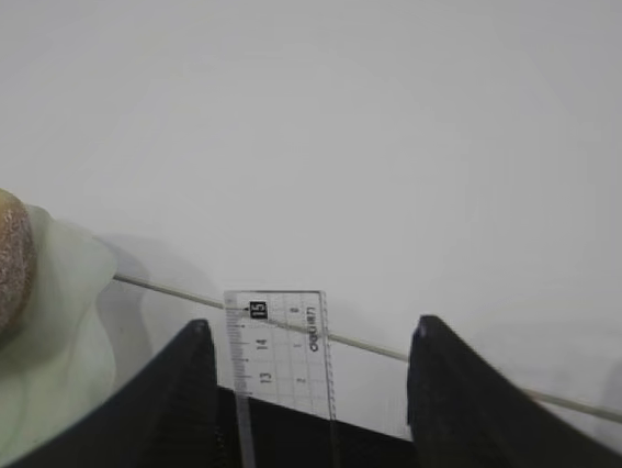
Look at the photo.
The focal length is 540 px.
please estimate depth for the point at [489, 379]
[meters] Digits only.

0.090

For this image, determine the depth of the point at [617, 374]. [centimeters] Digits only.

27.0

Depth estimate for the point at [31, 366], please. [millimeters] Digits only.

300

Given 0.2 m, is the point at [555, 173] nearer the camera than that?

no

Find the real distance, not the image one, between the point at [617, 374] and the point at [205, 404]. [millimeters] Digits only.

238

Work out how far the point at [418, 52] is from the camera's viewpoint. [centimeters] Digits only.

51.2

